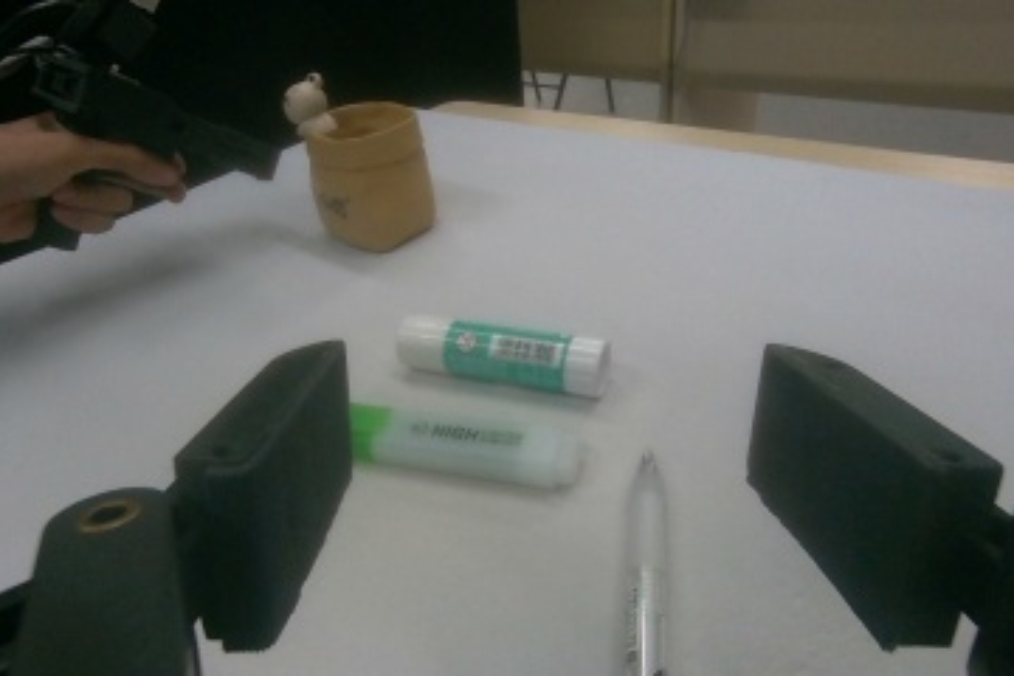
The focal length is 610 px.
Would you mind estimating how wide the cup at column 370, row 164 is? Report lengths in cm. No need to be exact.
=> Just about 7 cm.
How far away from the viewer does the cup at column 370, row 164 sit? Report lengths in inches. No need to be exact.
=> Estimated at 15 in.
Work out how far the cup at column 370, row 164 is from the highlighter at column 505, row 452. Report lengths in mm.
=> Roughly 221 mm.
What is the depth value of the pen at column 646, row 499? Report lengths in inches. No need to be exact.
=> That's 8 in.
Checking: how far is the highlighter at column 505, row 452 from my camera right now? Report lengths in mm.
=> Looks like 229 mm.
